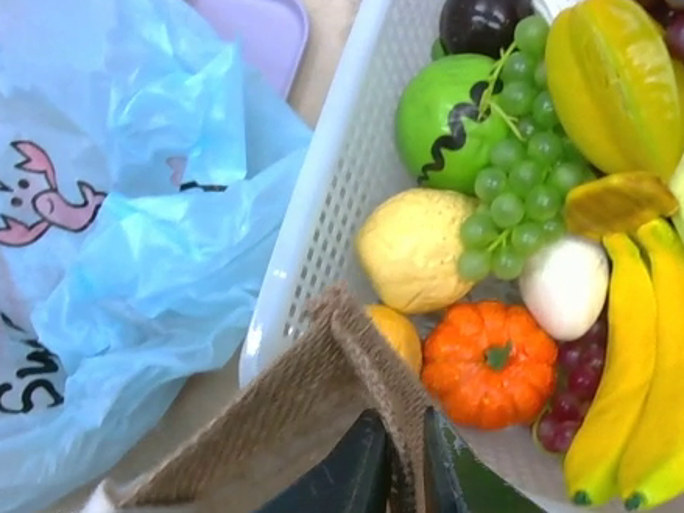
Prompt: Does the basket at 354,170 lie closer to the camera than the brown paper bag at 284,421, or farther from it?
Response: Farther

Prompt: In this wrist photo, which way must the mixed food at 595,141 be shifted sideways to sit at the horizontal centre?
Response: Left

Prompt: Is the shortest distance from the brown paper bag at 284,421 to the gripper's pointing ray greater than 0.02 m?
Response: Yes

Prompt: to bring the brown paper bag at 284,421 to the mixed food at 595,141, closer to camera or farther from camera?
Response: Farther

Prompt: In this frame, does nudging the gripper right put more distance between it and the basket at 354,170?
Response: Yes

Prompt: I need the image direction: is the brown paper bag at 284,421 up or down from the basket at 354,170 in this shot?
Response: Down

